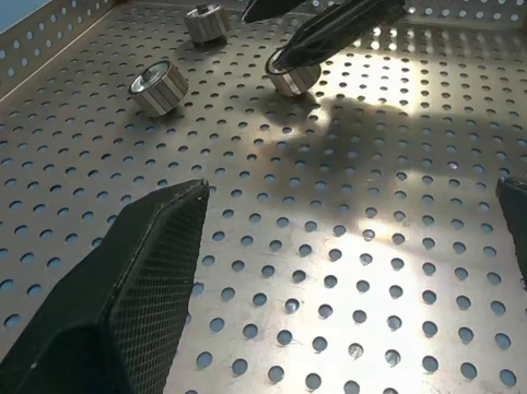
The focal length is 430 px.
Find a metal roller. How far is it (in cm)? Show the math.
Position in the image: (159, 87)
Endpoints: (140, 105), (178, 71)
Apparent span = sqrt((178 - 140)^2 + (105 - 71)^2) = 51 px
Physical span: about 3.4 cm
Depth = focal length * physical span / apparent span = 430 * 3.4 / 51 = 28.7 cm
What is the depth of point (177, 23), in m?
0.39
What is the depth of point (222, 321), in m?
0.19
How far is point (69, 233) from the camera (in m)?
0.23
